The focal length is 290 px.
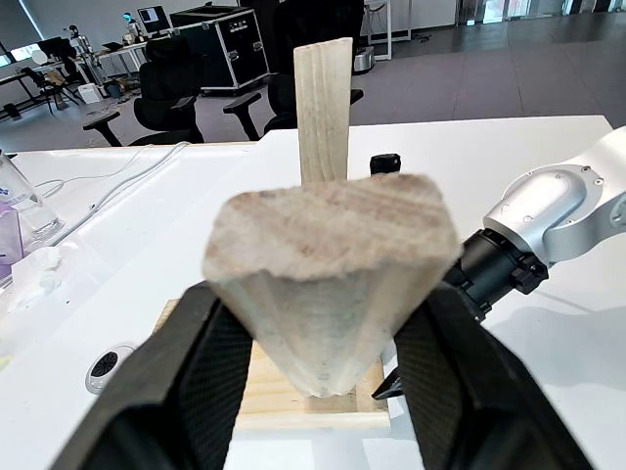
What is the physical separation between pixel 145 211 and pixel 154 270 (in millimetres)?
150

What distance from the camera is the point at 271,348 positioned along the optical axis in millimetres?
89

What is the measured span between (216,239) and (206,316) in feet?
0.057

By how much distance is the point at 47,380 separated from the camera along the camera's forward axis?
0.268 metres

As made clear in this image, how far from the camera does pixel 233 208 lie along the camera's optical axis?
0.066m

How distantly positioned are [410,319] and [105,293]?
0.375m

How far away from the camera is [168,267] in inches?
13.99

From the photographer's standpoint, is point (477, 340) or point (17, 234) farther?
point (17, 234)

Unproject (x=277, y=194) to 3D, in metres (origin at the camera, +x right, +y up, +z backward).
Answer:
(-0.009, 0.014, -0.067)

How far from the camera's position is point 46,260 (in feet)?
1.281

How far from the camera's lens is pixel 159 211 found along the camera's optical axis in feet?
1.493

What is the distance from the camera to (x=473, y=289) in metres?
0.204

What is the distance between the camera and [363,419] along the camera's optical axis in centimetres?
20.5

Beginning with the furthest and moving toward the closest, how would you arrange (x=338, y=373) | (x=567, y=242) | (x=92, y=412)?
(x=567, y=242), (x=338, y=373), (x=92, y=412)

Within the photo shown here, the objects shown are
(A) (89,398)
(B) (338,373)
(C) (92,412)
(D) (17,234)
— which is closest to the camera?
(C) (92,412)

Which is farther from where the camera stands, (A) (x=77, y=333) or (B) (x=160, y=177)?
(B) (x=160, y=177)

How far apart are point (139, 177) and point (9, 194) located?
20.7 centimetres

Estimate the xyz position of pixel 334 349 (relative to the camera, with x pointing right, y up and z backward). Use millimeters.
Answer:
(4, -25, -81)

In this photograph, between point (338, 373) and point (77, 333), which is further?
point (77, 333)

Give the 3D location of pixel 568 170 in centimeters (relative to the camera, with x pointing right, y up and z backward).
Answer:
(16.6, 5.7, -19.6)

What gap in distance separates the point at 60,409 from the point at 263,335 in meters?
0.284

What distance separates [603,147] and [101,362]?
0.429 m

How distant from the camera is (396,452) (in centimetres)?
19.6
